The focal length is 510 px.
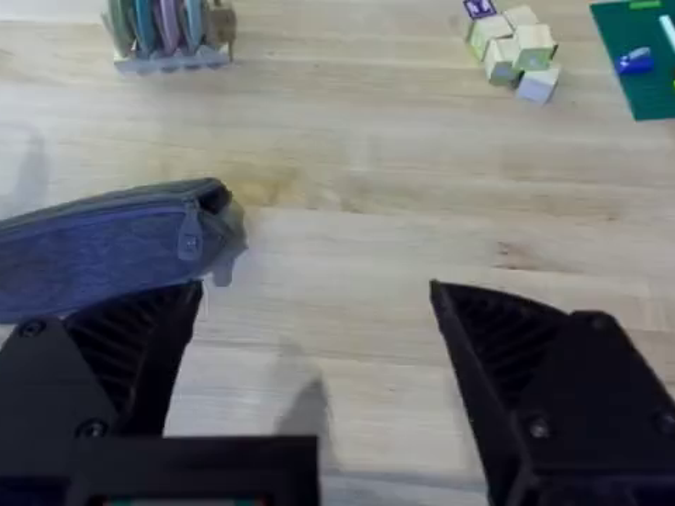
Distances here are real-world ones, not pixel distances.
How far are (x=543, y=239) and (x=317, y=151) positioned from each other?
0.227 metres

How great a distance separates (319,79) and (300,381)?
0.319 metres

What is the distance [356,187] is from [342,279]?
95 millimetres

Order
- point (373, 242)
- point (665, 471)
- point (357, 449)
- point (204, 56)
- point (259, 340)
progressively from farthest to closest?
point (204, 56), point (373, 242), point (259, 340), point (357, 449), point (665, 471)

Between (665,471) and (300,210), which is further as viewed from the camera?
(300,210)

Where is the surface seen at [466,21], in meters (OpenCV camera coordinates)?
(0.144, -0.260, 0.580)

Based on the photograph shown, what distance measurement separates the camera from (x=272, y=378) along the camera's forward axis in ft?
1.375

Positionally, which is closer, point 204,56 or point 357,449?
point 357,449

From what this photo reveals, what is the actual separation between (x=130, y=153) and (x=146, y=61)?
0.115m

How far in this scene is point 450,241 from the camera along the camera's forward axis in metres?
0.469

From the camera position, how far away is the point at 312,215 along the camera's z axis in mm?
480

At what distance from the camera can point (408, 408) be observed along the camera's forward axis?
41.0 centimetres

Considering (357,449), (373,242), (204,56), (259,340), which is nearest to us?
(357,449)

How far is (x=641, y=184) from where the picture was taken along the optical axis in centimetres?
49.3

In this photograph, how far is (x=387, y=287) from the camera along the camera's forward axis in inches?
17.77

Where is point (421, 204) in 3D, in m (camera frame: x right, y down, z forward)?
(0.078, -0.046, 0.485)

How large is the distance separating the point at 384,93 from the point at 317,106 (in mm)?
72

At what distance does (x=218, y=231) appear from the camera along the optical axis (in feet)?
1.356

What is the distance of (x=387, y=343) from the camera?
0.431m

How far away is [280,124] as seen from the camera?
20.60 inches

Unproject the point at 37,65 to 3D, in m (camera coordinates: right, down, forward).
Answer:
(-0.338, -0.212, 0.559)

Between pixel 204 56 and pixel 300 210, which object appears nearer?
pixel 300 210

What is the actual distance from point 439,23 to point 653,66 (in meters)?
0.224
